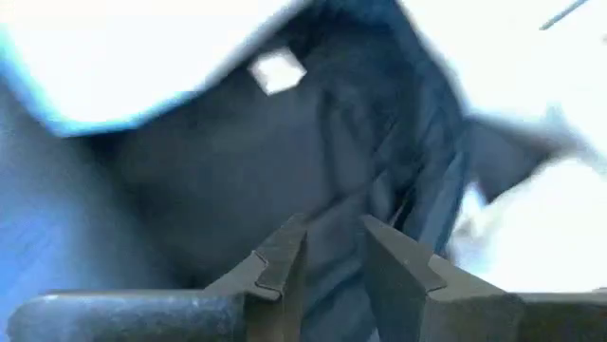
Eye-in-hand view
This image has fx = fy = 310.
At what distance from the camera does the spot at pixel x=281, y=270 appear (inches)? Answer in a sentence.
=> The distance between the lens and the spot at pixel x=281, y=270 is 2.5 inches.
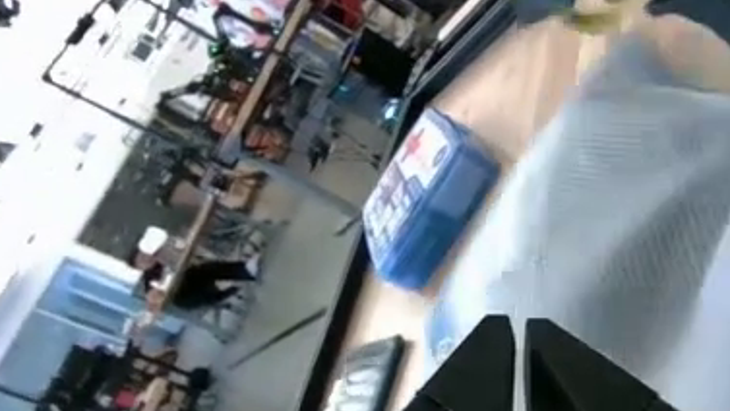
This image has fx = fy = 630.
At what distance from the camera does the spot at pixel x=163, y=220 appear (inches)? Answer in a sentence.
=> The distance between the lens and the spot at pixel x=163, y=220 is 201.4 inches.
